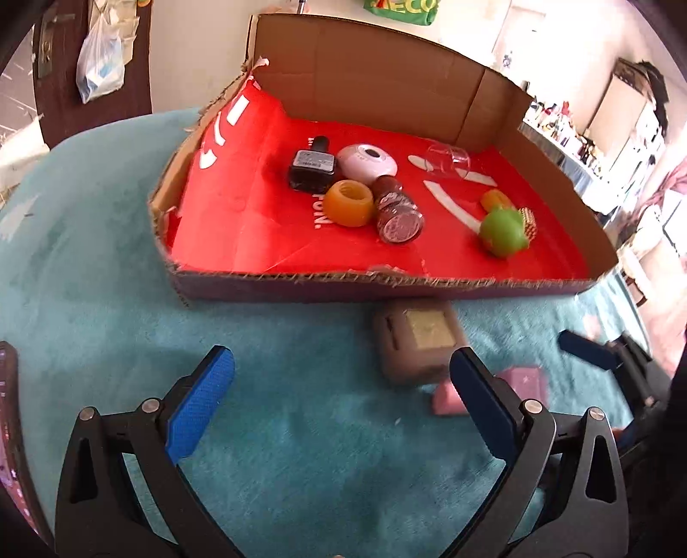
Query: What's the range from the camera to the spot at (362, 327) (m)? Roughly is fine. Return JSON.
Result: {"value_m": 0.14}
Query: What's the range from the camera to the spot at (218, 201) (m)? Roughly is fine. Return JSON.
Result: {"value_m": 0.14}
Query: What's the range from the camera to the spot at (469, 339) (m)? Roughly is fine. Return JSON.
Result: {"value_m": 0.15}
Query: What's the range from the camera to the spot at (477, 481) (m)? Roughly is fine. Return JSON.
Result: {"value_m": 0.09}
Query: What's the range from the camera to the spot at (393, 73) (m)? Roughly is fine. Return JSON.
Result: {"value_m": 0.24}
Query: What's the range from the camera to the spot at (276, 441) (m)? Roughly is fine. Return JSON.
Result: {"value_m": 0.10}
